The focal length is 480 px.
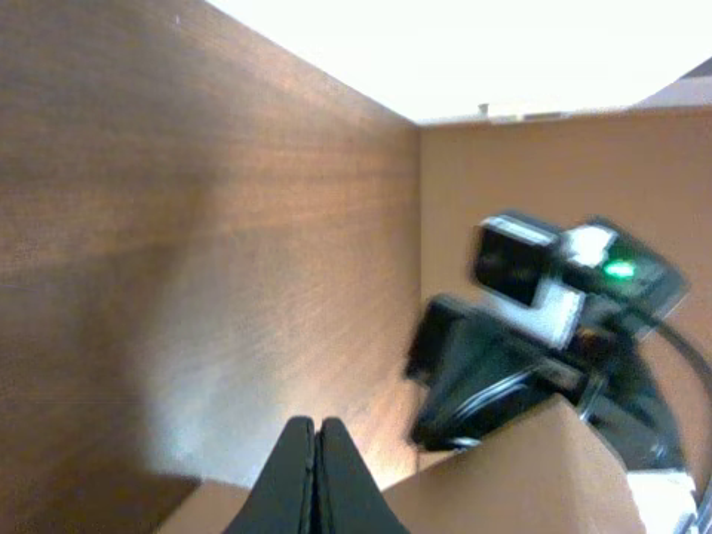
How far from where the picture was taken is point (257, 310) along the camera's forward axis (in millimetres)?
365

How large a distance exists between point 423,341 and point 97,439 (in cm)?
19.4

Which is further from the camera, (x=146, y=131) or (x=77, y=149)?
(x=146, y=131)

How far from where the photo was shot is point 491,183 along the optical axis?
92.5 cm

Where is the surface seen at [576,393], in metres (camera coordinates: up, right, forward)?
(-0.069, 0.119, 0.267)

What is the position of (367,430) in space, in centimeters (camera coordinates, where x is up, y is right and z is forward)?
(-22.3, 1.4, 65.5)

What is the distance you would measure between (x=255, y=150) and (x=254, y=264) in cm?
8.5

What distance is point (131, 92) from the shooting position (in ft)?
0.78

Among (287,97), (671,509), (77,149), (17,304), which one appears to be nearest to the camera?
(17,304)

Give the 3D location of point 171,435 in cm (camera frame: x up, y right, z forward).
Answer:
(-9.8, -10.8, 27.3)

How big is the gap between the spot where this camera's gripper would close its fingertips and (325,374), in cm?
41.6

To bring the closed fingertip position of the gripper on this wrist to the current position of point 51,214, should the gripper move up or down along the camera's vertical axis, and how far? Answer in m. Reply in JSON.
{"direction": "up", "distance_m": 0.056}

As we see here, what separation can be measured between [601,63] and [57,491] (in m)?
0.61

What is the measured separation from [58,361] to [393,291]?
2.000ft

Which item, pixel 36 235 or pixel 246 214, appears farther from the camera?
pixel 246 214

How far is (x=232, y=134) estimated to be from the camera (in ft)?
1.07

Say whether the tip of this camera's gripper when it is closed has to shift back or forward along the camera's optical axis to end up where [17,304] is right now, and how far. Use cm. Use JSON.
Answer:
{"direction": "forward", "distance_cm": 8.7}

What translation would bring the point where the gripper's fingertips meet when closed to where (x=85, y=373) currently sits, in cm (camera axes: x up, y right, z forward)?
(-1.5, -11.9, 12.0)

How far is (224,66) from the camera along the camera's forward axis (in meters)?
0.31

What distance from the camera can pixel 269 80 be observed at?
37.1 cm

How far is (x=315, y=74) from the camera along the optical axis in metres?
0.46

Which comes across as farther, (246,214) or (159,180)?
(246,214)

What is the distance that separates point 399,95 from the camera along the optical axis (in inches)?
26.60

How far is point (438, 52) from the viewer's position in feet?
1.57

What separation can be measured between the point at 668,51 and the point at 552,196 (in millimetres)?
424

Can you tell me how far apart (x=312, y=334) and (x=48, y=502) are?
28.6cm

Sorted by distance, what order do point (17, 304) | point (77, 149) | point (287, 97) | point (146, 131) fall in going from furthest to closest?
point (287, 97) > point (146, 131) > point (77, 149) > point (17, 304)
